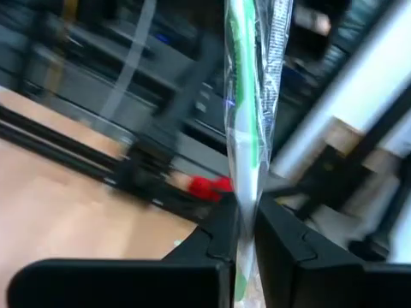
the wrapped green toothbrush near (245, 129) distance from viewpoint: 10.8 cm
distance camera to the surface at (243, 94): 10.6 cm
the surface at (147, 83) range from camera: 90.0 cm
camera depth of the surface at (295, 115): 359.5 cm
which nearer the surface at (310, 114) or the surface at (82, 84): the surface at (82, 84)
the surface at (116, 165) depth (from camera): 61.8 cm
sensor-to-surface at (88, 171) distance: 58.0 cm
